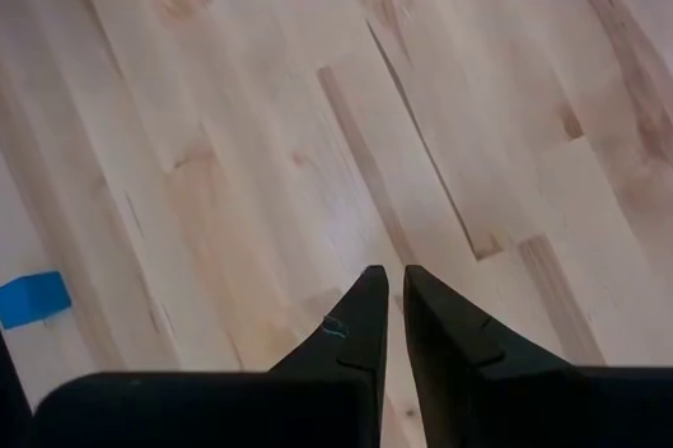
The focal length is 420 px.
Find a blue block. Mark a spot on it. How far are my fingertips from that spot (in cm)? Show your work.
Where the fingertips would meet: pixel (404, 288), depth ~ 10.9 cm
Blue block: pixel (32, 297), depth ~ 29.0 cm
Forward = object depth - fingertip depth = 29.0 - 10.9 = 18.1 cm
Right of the fingertips ~ -24.6 cm
Down from the fingertips ~ 3.8 cm
Total distance = sqrt(forward**2 + right**2 + down**2) = sqrt(18.1**2 + (-24.6)**2 + 3.8**2) = 30.8 cm
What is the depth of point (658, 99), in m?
0.234
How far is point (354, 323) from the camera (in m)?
0.072
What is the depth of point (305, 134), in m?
0.275
